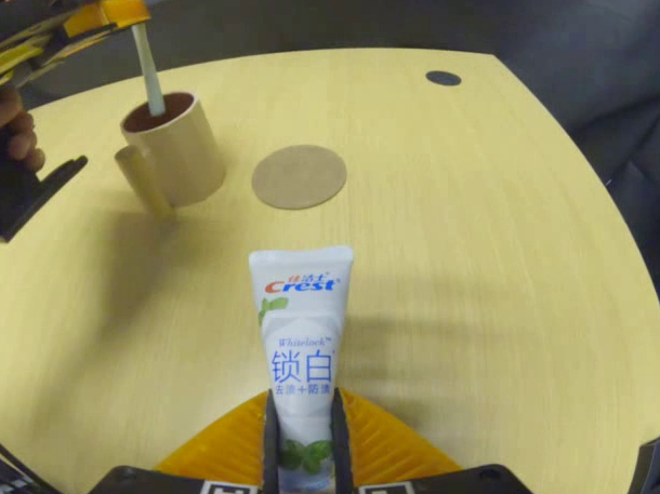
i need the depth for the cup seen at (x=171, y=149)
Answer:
I'd say 0.275 m.
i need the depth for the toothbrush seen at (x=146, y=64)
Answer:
I'd say 0.230 m.
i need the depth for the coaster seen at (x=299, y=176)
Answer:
I'd say 0.335 m.
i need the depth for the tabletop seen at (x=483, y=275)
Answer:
I'd say 0.251 m.
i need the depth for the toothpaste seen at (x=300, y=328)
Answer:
I'd say 0.136 m.
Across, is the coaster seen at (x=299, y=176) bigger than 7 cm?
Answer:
yes
